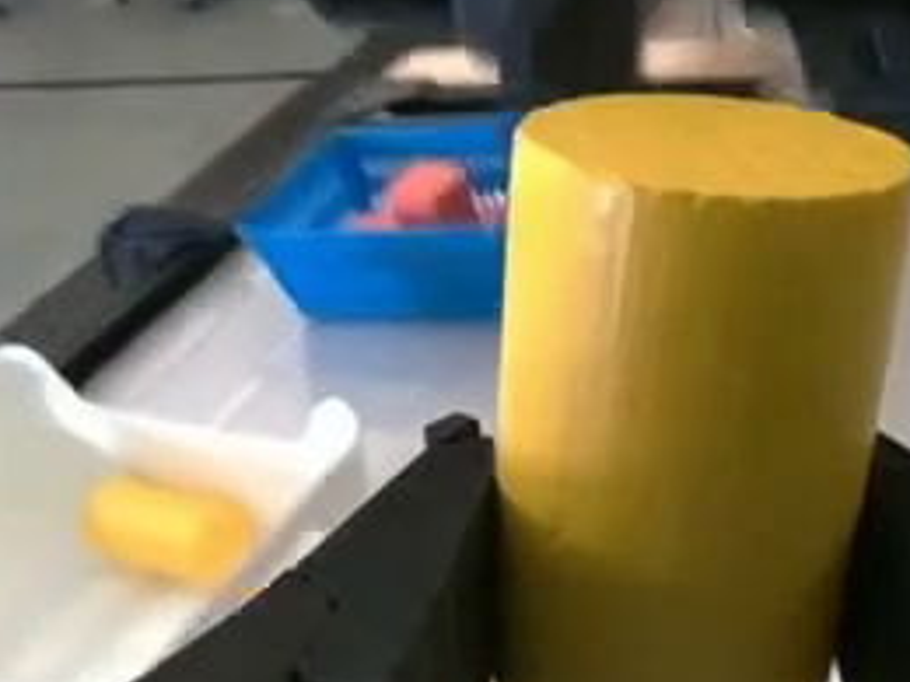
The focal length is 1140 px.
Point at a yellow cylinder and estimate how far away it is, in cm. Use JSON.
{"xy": [708, 211], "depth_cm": 7.9}
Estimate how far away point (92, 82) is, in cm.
396.8
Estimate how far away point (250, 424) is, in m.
0.523
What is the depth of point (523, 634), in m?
0.096
